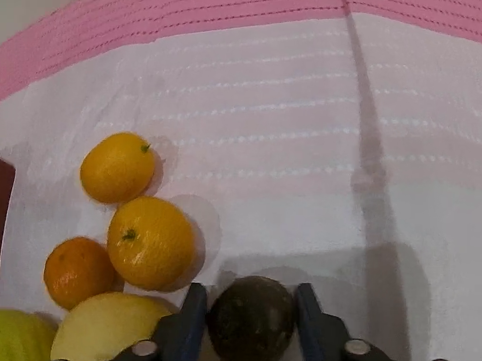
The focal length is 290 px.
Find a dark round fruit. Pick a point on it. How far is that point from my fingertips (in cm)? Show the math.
Where the fingertips would meet: pixel (252, 297), depth ~ 12.9 cm
Dark round fruit: pixel (250, 321), depth ~ 9.5 cm
Ahead = object depth - fingertip depth = 9.5 - 12.9 = -3.4 cm
Right of the fingertips ~ -0.1 cm
Down from the fingertips ~ -0.1 cm
Straight-line distance = sqrt(ahead**2 + right**2 + down**2) = sqrt((-3.4)**2 + (-0.1)**2 + (-0.1)**2) = 3.4 cm
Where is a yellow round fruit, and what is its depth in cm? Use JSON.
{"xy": [117, 170], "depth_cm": 12.4}
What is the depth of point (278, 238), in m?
0.127
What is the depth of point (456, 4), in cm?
14.5
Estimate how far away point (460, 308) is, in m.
0.098
